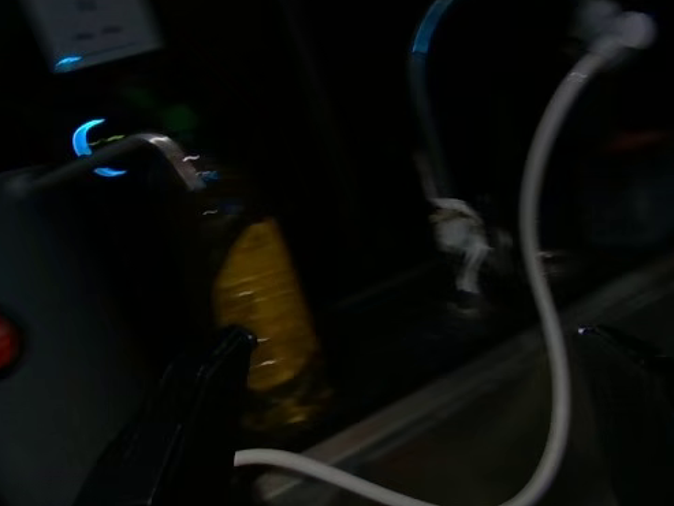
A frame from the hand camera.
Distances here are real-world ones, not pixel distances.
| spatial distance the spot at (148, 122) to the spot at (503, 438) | 38cm |
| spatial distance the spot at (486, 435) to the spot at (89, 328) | 32cm |
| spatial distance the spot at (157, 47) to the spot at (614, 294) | 47cm |
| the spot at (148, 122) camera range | 40cm |
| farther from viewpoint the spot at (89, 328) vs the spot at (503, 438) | the spot at (503, 438) |
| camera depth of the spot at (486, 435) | 46cm |
